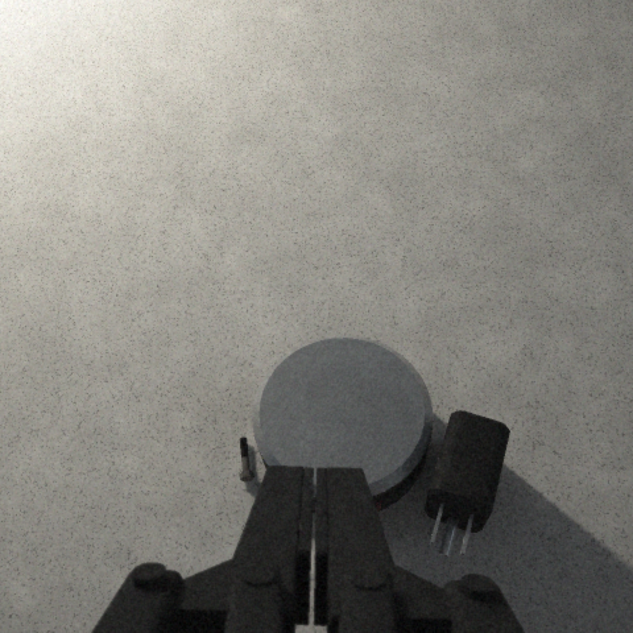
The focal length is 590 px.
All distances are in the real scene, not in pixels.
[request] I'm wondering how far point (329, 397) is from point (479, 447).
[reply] 7.1 cm.
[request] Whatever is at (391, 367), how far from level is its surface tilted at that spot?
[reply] 0 deg.
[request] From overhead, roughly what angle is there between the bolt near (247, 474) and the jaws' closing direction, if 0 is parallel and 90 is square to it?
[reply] 79 deg.
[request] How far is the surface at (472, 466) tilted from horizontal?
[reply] 0 deg.
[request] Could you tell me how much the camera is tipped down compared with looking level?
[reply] 55 deg.
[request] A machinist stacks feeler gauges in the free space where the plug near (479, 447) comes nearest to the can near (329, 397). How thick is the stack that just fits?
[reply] 0.6 cm.
